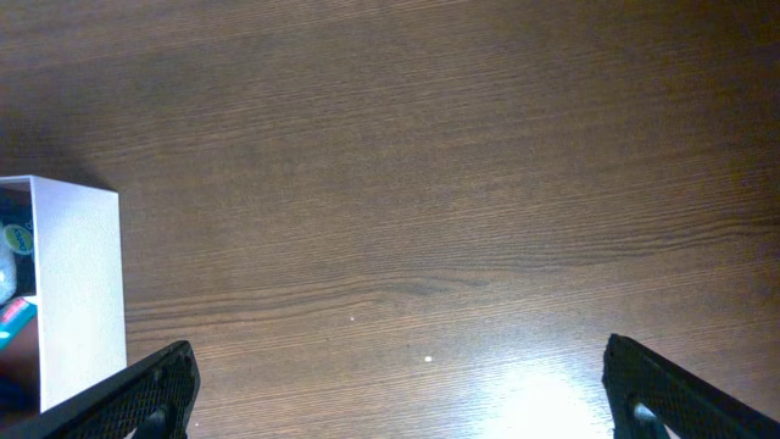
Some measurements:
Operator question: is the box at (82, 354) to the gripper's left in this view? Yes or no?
Yes
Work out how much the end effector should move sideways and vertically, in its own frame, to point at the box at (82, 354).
Left by 0.237 meters / down by 0.150 meters
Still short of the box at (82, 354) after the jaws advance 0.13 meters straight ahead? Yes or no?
Yes
